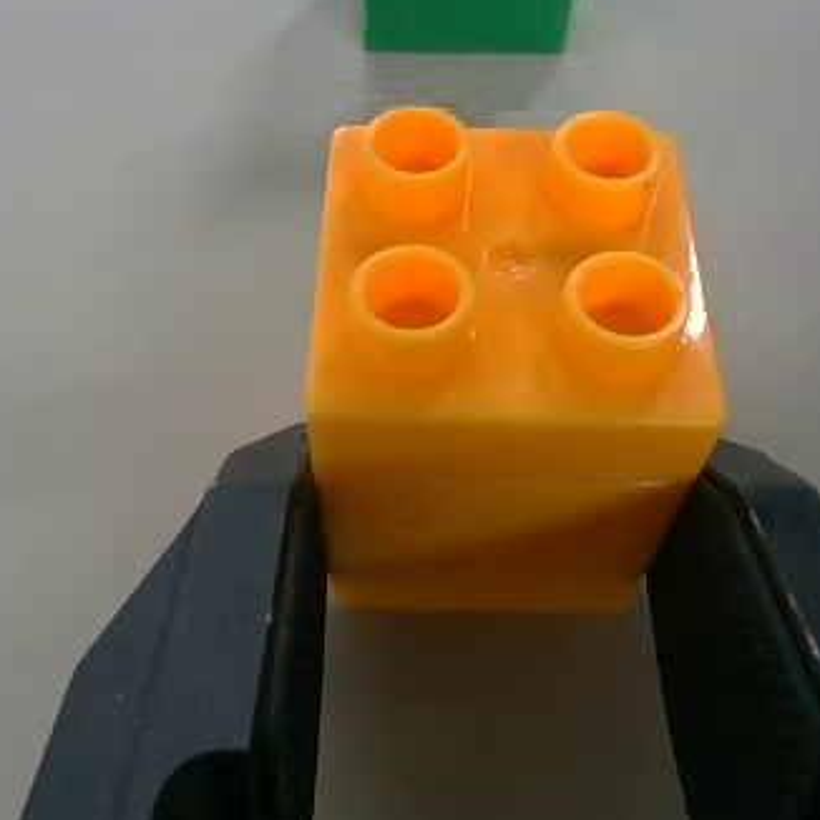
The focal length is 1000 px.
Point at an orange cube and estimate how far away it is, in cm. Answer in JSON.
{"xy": [511, 355], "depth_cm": 7.8}
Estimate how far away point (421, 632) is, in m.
0.088
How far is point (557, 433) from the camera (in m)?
0.076
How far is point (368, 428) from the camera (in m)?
0.076
